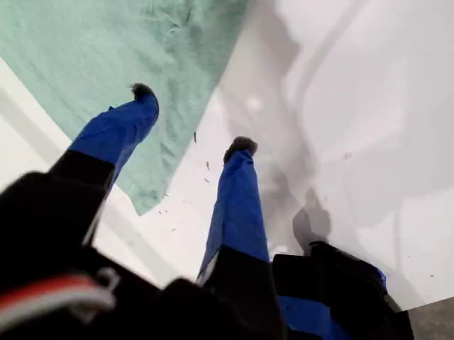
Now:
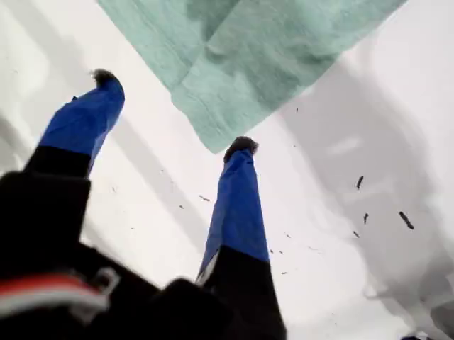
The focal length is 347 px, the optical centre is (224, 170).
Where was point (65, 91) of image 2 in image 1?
out of view
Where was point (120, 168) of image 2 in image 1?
[22, 159]
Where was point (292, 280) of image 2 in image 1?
[177, 229]
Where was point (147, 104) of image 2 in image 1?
[31, 95]
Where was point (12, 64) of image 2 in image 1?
out of view
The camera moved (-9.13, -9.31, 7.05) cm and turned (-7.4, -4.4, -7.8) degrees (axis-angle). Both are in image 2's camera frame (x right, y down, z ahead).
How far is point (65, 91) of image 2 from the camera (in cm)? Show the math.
In image 1: out of view, so can't triangulate
Estimated depth ≈ 33.0 cm
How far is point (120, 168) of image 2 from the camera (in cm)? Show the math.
In image 1: (22, 159)
Lens distortion: small
Without the rotation = (22, 159) rotated by (7.4, 4.4, 7.8) degrees = (59, 90)
Shift in y = 90 - 168 = -78 px
Pixels from centre = 90 - 170 = -80 px
Depth = (focal length * move down - pixels from centre * move ahead) / shift = (347 * (-9.31) - (-80) * 7.05) / (-78) = (-3230.57 - (-564)) / (-78) = -2666.57 / (-78) = 34.2 cm
